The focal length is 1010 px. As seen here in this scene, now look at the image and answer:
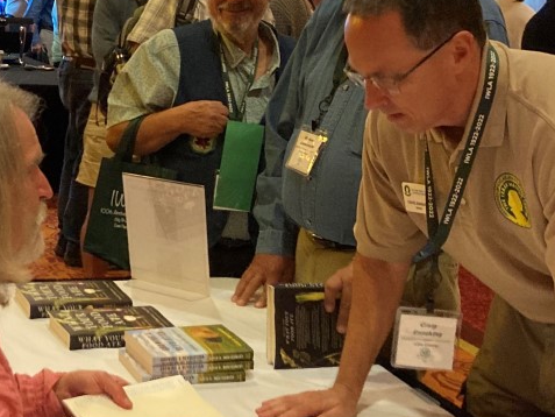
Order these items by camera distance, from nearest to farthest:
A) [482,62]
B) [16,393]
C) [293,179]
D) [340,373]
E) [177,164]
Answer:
1. [16,393]
2. [482,62]
3. [340,373]
4. [293,179]
5. [177,164]

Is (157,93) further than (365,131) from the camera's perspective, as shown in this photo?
Yes

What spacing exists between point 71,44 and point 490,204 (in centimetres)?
350

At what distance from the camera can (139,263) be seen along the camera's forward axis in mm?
2288

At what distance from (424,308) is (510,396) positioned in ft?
0.76

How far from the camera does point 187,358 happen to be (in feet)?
5.68

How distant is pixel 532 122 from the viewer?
4.55 ft

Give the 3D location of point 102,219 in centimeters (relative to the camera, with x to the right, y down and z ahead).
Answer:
(-47, 3, 268)

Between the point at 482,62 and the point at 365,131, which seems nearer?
the point at 482,62

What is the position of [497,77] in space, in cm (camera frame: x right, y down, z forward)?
(31, -18, 142)

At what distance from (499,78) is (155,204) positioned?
39.3 inches

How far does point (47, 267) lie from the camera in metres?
4.82

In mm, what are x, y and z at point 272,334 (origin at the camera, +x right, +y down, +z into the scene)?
(-9, 234, 1863)

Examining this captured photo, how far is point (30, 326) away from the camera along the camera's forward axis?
6.50 ft

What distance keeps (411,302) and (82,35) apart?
2997mm

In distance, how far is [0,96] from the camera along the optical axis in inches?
49.0

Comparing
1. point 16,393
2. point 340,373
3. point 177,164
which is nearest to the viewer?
point 16,393

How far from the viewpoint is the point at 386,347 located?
2023 millimetres

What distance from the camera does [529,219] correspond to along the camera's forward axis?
144 centimetres

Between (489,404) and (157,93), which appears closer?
(489,404)

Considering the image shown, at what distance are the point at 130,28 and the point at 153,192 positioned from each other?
117 cm

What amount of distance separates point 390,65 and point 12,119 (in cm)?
52

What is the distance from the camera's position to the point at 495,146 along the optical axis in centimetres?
145
